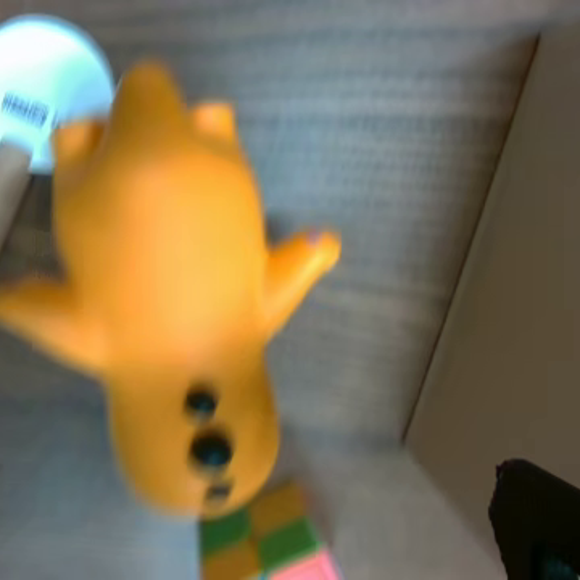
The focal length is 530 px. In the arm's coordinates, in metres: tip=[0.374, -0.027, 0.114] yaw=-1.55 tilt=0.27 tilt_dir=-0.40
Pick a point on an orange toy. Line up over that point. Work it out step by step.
Orange toy: pixel (171, 303)
Where the gripper would land: (213, 361)
Error right in the picture ≈ -0.013 m
Error up in the picture ≈ 0.018 m
Picture right, in the arm's axes = (cos(yaw), sin(yaw)) = (cos(-1.55), sin(-1.55)) = (0.021, -1.000)
Picture up, in the arm's axes = (-sin(yaw), cos(yaw)) = (1.000, 0.021)
Move = error right × picture right + error up × picture up = -0.013 × (0.021, -1.000) + 0.018 × (1.000, 0.021) = (0.018, 0.013) m
New position = tip + move = (0.374, -0.027) + (0.018, 0.013) = (0.392, -0.014) m
Length of the move = √(0.018² + 0.013²) = 0.022 m
Lined up already (within 0.02 m)? 0.022 ≥ 0.02, so no
